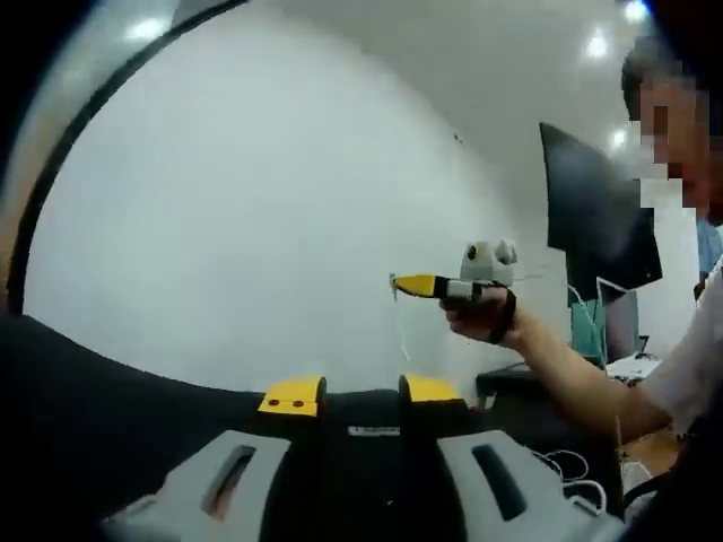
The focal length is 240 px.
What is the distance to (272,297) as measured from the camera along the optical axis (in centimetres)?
54.6

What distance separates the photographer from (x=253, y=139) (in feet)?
1.78

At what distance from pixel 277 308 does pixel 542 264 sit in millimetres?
2368

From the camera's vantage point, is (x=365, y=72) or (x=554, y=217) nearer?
(x=554, y=217)

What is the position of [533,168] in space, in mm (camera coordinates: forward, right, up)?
(1624, 1507, 935)

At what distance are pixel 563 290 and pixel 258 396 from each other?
2.43 metres

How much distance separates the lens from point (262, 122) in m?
0.56

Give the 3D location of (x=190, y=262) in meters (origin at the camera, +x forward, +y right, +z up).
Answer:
(0.421, -0.388, 0.021)

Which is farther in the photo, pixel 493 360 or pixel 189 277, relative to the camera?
pixel 493 360

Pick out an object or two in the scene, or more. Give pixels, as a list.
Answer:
- black desk [102, 390]

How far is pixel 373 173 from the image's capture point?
83.6cm

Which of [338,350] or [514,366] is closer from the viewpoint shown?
[338,350]

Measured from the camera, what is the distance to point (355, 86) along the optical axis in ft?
2.80

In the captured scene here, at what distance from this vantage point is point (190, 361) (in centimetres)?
38.7

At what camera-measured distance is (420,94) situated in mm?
1246

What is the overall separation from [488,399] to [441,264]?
0.86m

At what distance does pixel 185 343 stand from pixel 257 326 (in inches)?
7.10

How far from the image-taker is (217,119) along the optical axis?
0.47 m
